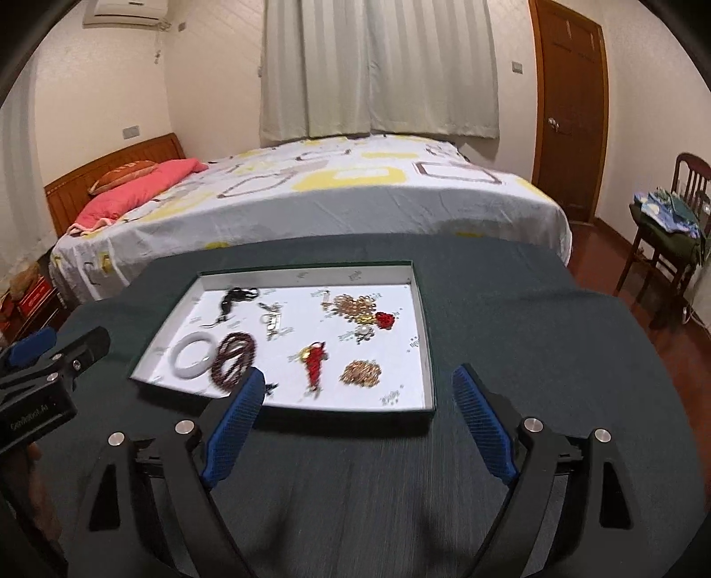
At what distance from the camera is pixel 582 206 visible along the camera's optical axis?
1734mm

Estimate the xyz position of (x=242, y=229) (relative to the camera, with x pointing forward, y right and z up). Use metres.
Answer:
(0.571, -0.267, 0.158)

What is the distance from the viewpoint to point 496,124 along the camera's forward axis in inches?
56.73

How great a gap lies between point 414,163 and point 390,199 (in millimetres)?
307

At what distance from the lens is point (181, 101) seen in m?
1.431

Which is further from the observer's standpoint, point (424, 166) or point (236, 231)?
point (424, 166)

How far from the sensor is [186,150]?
5.602 feet

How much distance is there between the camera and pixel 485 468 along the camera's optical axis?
6.64 inches

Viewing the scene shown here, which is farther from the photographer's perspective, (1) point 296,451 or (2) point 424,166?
(2) point 424,166

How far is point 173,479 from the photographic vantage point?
4.7 cm

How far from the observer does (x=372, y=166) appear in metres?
0.699

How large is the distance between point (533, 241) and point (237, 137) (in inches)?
82.40

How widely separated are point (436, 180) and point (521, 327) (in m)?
0.389

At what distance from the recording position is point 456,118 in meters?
1.446

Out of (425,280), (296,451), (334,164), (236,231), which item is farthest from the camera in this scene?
(334,164)

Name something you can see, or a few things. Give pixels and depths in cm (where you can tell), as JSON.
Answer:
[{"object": "tray", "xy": [425, 311]}, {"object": "worktop", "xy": [533, 320], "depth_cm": 28.8}]

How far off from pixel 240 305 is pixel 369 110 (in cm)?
171.1

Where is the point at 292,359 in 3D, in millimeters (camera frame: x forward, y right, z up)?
(277, -71, -64)
